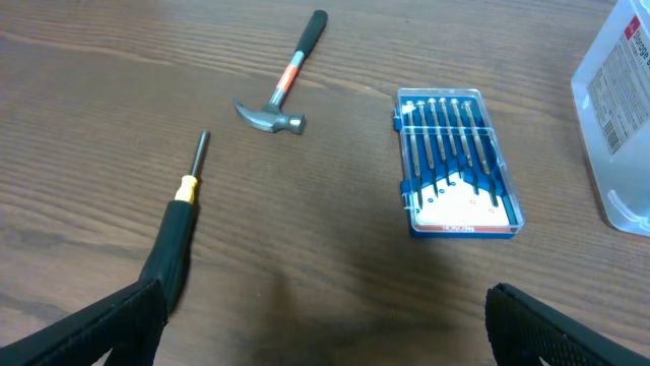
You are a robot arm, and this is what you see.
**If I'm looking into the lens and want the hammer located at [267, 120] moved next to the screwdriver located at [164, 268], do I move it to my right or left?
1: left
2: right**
2

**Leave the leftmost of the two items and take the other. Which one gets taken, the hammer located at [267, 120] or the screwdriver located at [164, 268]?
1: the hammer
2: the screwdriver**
1

